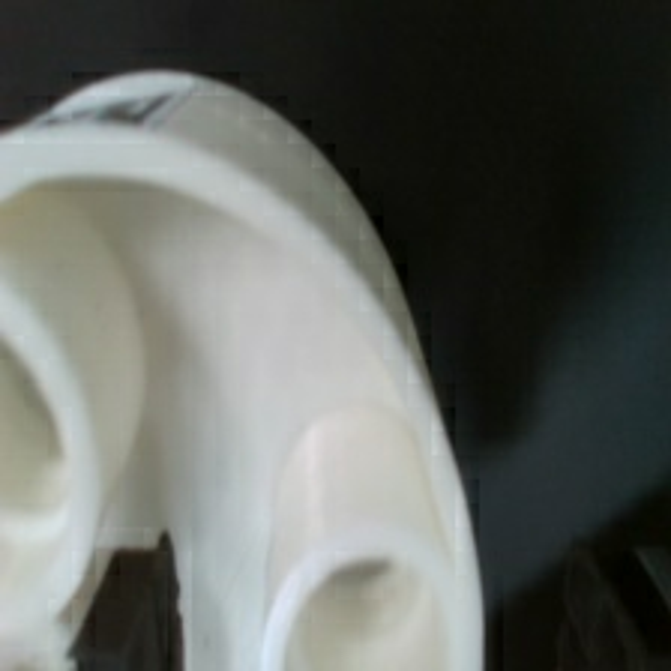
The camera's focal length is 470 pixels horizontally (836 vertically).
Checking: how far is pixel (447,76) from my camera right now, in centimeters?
7.9cm
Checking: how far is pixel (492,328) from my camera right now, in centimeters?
9.1cm
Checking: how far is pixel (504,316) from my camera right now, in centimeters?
9.0cm
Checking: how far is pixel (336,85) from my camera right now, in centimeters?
7.8cm
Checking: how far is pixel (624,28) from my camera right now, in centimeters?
7.9cm
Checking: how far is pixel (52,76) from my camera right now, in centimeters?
7.5cm
